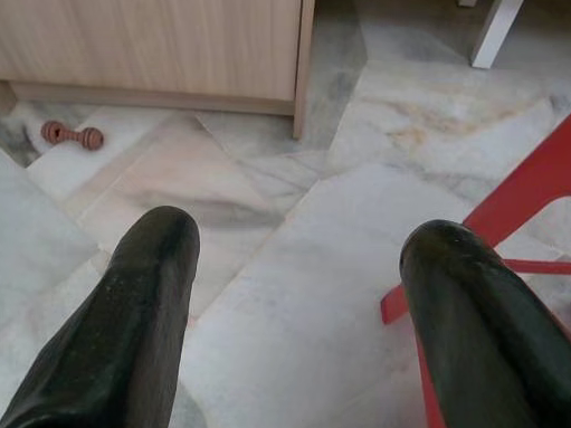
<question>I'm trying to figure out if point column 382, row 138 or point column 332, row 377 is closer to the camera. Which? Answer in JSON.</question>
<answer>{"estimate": "point column 332, row 377"}</answer>
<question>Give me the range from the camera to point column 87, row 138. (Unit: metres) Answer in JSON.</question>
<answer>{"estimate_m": 0.782}</answer>
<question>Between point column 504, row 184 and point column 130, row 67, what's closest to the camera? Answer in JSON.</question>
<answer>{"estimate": "point column 504, row 184"}</answer>
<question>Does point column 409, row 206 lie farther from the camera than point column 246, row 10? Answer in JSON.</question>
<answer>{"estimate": true}</answer>
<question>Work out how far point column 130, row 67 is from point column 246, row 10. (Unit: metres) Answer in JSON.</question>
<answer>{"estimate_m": 0.224}</answer>
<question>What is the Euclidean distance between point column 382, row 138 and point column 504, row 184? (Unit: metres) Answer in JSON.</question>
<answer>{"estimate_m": 0.459}</answer>
